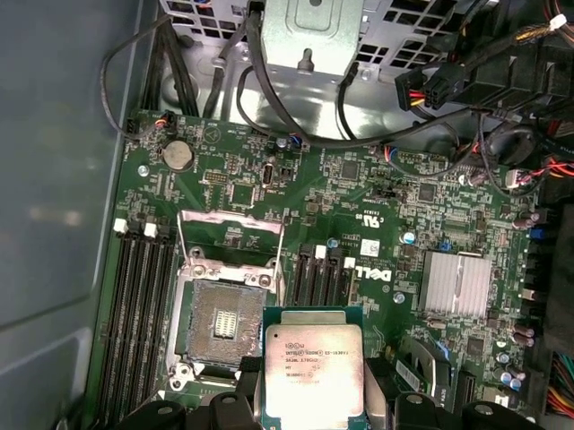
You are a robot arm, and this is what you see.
The real width of the silver heatsink at (455, 286) is roughly 4.6 centimeters.
The silver heatsink at (455, 286) is at a depth of 24.6 centimeters.
